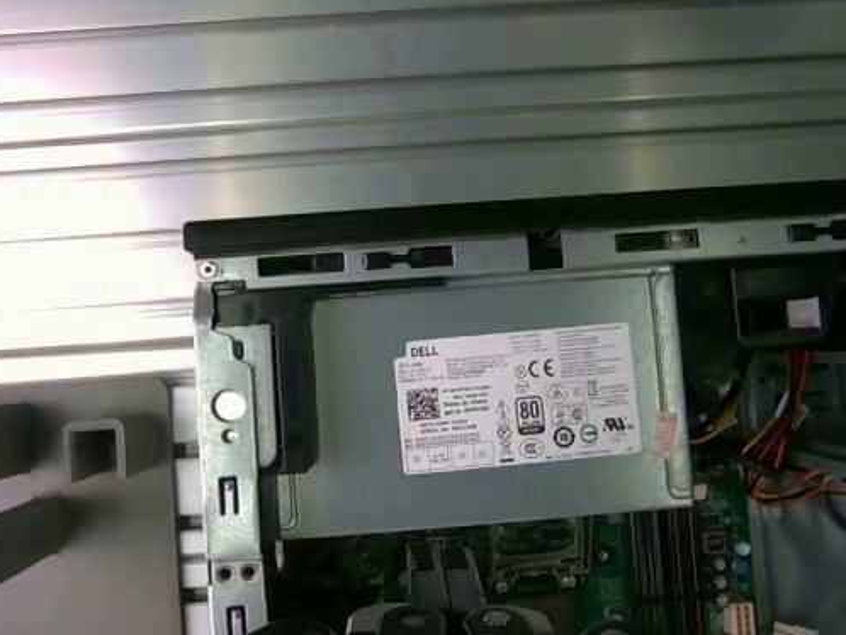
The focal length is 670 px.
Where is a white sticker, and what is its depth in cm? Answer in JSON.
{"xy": [546, 394], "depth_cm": 21.7}
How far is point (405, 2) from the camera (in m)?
0.385
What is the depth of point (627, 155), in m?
0.384
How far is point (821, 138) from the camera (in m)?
0.387
